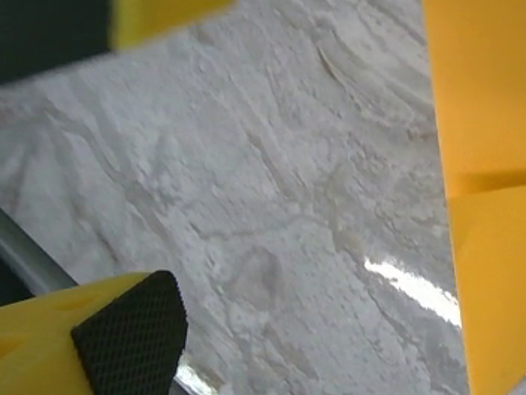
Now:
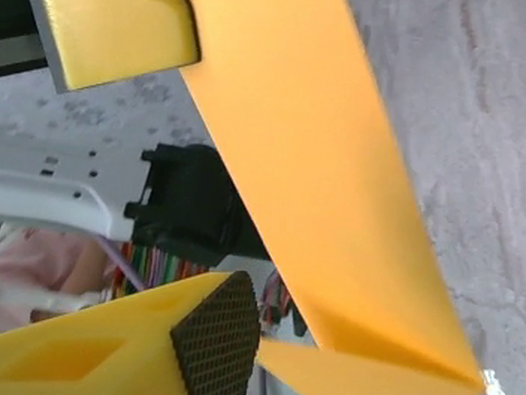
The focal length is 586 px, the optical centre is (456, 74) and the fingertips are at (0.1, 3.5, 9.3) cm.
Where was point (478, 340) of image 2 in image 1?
[269, 265]
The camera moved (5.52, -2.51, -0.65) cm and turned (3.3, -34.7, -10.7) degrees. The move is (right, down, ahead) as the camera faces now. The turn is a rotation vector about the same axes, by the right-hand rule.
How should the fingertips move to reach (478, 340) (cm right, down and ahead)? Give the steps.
Same point in image 1: (269, 265)
Lens distortion: small
Without the rotation = (269, 265) rotated by (-3.3, 34.7, 10.7) degrees = (597, 295)
Parallax in x = 597 - 478 = 119 px
Pixels from centre = 597 - 456 = 141 px
Depth = (focal length * move right - pixels from centre * move ahead) / parallax = (586 * 5.52 - 141 * (-0.65)) / 119 = (3234.72 - (-91.65)) / 119 = 3326.37 / 119 = 28.0 cm
Right of the camera = (x - centre x) * depth / focal length = (478 - 456) * 28.0 / 586 = 1.1 cm
Down from the camera = (y - centre y) * depth / focal length = (340 - 74) * 28.0 / 586 = 12.7 cm
Offset = (right, down, depth) - fingertips = (1.1, 12.7, 28.0) - (0.1, 3.5, 9.3) = (1.0, 9.2, 18.7) cm
Would the fingertips close on that exact spot? no
